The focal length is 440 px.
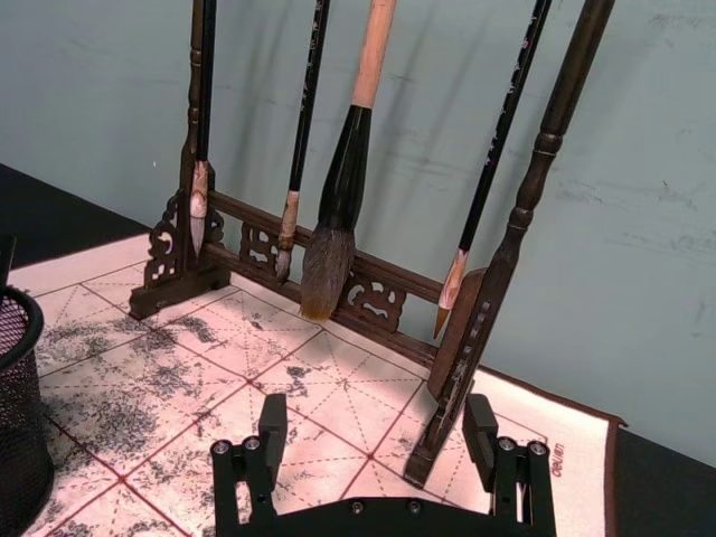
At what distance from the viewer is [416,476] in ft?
0.859

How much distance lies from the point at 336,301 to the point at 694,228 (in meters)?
0.255

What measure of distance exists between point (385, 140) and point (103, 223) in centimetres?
34.0

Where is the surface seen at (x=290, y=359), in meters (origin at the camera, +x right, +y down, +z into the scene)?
(-0.054, 0.071, 0.348)

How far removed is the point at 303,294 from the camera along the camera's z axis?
0.297 m

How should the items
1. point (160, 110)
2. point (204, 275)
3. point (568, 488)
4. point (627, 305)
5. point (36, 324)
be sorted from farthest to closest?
point (160, 110) > point (204, 275) > point (627, 305) > point (568, 488) > point (36, 324)

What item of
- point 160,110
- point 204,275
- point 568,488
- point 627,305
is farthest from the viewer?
point 160,110

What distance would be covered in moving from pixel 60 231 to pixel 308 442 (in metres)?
0.371

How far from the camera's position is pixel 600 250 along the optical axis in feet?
1.090

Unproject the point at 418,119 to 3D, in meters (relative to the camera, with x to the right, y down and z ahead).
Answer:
(0.050, -0.125, 0.365)

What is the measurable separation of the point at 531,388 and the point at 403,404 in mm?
121

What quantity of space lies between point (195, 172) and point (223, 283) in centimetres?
12.8

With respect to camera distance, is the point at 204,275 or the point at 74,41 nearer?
the point at 204,275

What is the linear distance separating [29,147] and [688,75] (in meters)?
0.699

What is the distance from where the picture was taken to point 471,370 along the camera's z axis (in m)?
0.267

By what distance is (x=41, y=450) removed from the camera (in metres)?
0.213

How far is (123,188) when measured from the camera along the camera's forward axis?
20.64 inches

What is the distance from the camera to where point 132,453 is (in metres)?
0.246

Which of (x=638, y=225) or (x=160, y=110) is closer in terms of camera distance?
(x=638, y=225)

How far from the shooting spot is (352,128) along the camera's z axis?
25.3cm

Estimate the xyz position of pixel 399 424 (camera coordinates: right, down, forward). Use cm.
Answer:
(2.9, 10.9, 30.7)

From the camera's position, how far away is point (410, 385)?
1.142 ft

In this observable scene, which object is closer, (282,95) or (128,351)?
(128,351)
